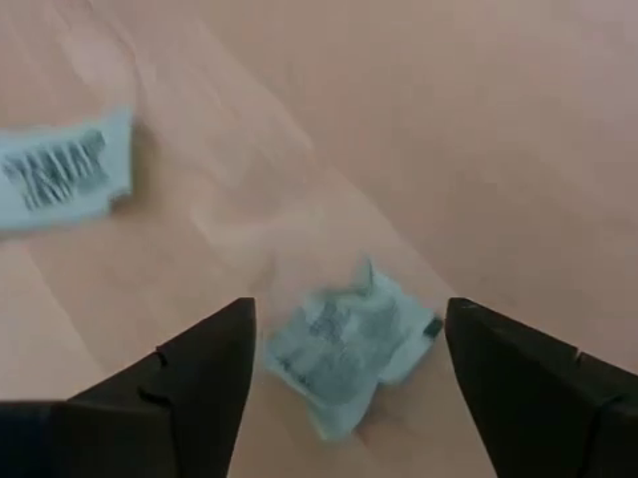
(1) Depth of the spot at pixel <544, 417> from the viewer in centimetres?
Solution: 7.0 cm.
(2) Estimate the camera's range to the spot at pixel <209, 120>. (Unit: centimetres)
Solution: 14.0 cm.
(3) Is it the spot at pixel <477, 336> or the spot at pixel <309, 88> that's closer to the camera?
Solution: The spot at pixel <477, 336>.
(4) Determine the distance from the spot at pixel <336, 121> to the spot at pixel <477, 336>. (Unit: centimetres)
Solution: 8.0 cm.
(5) Depth to the spot at pixel <566, 144>, please. (Unit: centimetres)
Solution: 13.3 cm.
(6) need distance the spot at pixel <566, 144> to the spot at pixel <209, 120>
(Unit: centimetres)
Solution: 11.2 cm.
